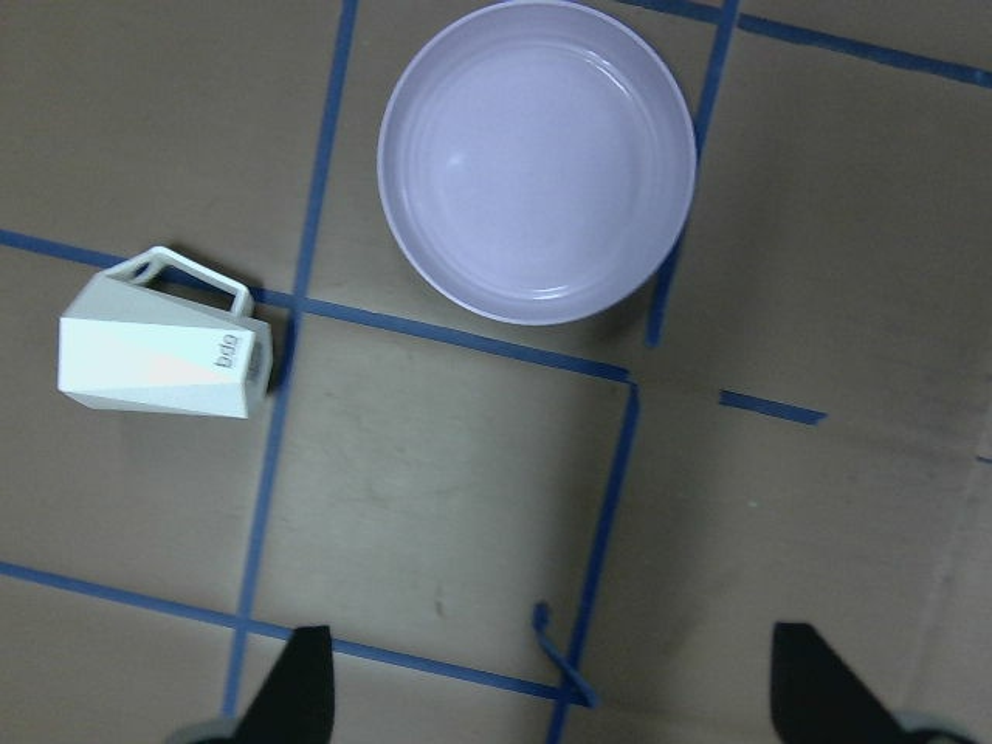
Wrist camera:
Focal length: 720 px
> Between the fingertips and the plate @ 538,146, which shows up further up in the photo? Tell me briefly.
The plate @ 538,146 is further up in the photo.
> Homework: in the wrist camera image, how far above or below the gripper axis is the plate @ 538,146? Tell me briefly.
That's 17.3 centimeters up, gripper frame.
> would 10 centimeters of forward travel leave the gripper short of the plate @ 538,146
yes
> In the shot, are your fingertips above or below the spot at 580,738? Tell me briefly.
In the shot, the fingertips are above the spot at 580,738.
